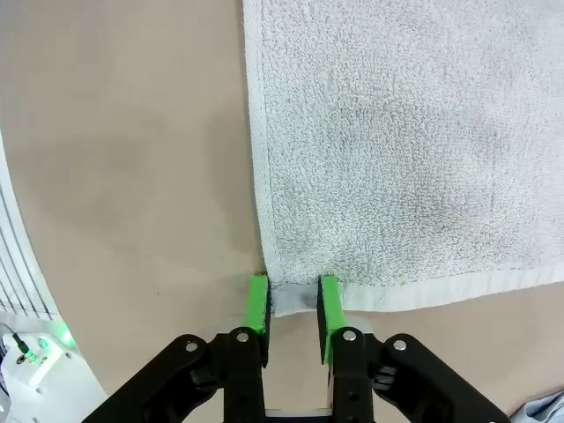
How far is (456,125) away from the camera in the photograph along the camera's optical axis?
0.123 metres

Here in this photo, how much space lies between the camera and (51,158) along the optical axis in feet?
0.426

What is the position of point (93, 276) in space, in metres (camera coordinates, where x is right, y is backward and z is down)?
(-0.108, -0.158, 0.032)

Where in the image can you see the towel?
(405,151)

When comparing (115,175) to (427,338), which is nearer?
(115,175)

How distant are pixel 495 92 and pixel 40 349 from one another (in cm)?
55.8

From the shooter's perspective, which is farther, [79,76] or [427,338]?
[427,338]

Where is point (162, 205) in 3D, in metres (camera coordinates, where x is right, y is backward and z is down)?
(-0.056, -0.140, -0.007)

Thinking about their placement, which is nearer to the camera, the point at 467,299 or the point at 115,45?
the point at 115,45

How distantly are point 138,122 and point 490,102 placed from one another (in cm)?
15.8

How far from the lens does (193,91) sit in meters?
0.120

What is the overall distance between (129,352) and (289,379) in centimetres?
10.7

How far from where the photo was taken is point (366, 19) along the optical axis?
0.107 m

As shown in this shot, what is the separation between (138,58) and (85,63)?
0.093ft

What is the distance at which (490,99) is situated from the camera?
117 mm

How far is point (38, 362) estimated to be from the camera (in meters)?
0.323

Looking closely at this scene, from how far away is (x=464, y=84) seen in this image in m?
0.115

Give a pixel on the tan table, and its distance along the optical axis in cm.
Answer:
(123, 159), 13.1 cm

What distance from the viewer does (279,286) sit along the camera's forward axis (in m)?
0.156
